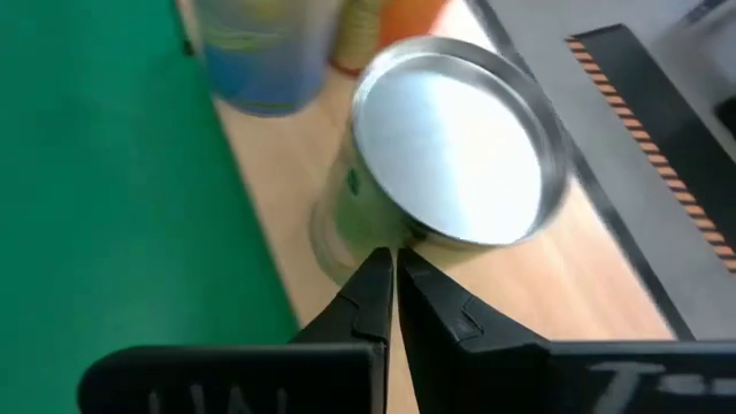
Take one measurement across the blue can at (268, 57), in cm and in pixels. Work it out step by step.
Real span: about 5.8 cm
Edges: (205, 57), (327, 57)
Span in pixels = 327 - 205 = 122 px
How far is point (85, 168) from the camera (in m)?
0.205
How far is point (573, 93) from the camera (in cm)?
149.7
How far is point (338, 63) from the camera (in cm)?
21.7
